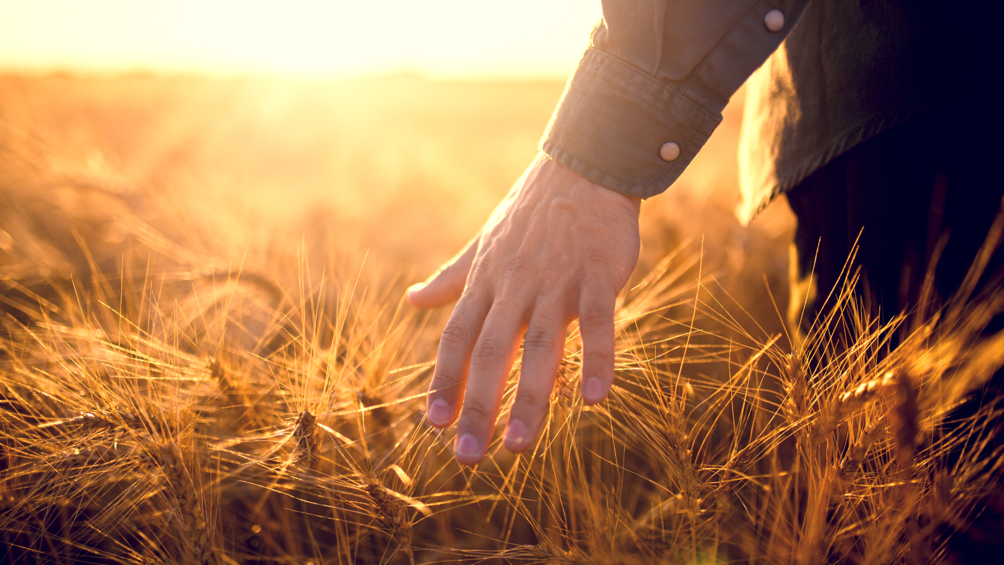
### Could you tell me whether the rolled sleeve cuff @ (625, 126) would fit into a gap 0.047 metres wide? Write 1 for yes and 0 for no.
0

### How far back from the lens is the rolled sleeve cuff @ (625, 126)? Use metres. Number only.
0.335

